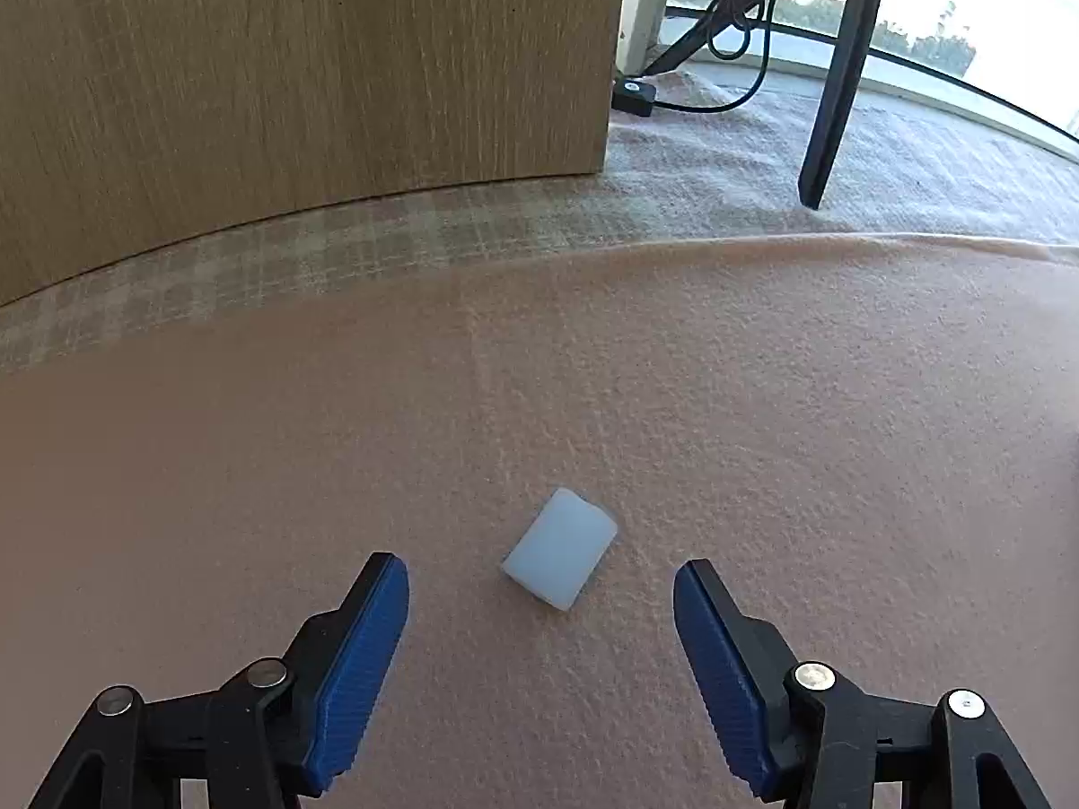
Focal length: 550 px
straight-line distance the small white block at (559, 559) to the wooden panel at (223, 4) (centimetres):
23
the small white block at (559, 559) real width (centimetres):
2
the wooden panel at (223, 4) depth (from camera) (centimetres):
14
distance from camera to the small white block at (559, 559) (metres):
0.15
